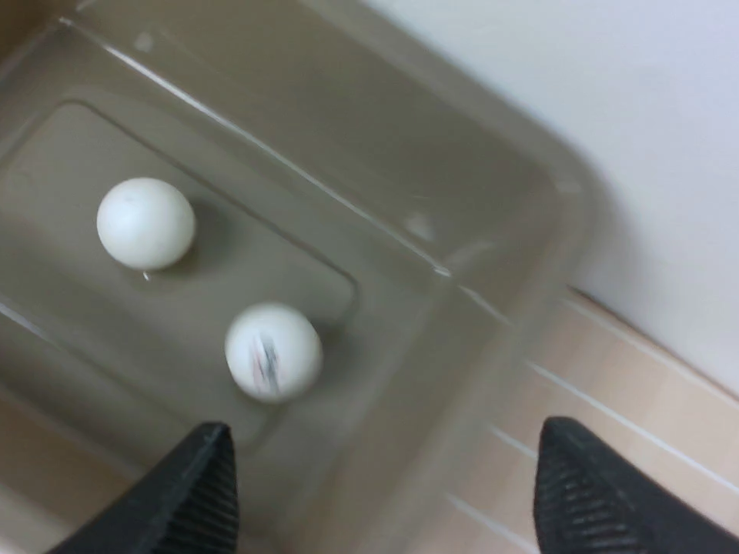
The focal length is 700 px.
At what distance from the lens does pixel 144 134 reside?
1.097 feet

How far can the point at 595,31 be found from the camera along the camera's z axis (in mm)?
233

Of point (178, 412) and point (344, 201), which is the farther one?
point (344, 201)

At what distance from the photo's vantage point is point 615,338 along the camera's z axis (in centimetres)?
35.0

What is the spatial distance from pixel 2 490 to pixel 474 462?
196mm

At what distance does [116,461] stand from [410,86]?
19.6 centimetres

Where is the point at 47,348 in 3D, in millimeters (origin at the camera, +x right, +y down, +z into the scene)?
(-138, 31, 300)

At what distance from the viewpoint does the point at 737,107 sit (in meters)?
0.226

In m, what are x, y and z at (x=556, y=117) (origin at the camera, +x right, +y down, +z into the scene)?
(0.073, -0.062, 0.275)

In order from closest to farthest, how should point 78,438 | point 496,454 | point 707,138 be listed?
point 707,138
point 78,438
point 496,454

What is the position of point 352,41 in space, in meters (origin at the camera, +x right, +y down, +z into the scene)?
(-0.006, -0.091, 0.271)

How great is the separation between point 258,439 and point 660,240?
0.638 feet

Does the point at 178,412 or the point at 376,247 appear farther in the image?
the point at 376,247

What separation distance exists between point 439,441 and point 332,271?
12.2cm

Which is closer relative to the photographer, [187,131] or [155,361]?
[155,361]

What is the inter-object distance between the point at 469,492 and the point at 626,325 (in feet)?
0.388

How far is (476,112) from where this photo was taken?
26.7 centimetres

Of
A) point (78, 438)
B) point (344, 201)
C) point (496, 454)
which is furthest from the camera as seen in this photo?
point (344, 201)

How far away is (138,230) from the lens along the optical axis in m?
0.286

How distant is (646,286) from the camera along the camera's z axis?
0.336 meters

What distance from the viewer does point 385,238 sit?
343 mm

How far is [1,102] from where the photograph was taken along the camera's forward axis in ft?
1.069

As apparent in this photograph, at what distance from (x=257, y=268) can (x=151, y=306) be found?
5.1cm
